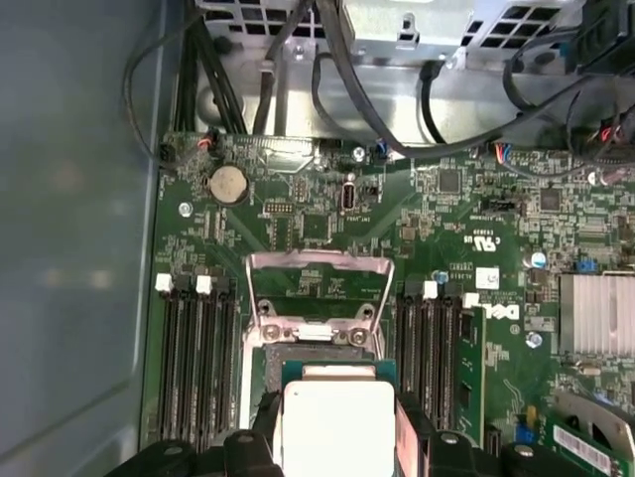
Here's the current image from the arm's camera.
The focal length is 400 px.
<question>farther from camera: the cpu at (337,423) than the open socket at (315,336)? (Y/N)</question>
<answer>N</answer>
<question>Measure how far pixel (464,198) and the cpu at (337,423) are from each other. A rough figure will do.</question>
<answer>14cm</answer>
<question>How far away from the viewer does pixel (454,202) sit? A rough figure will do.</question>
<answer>22cm</answer>
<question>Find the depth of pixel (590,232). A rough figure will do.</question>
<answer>22cm</answer>
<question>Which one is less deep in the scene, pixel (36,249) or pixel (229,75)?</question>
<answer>Pixel (36,249)</answer>
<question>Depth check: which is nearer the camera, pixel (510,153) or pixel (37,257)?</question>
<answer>Pixel (37,257)</answer>
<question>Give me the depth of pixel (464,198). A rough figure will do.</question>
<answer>22cm</answer>
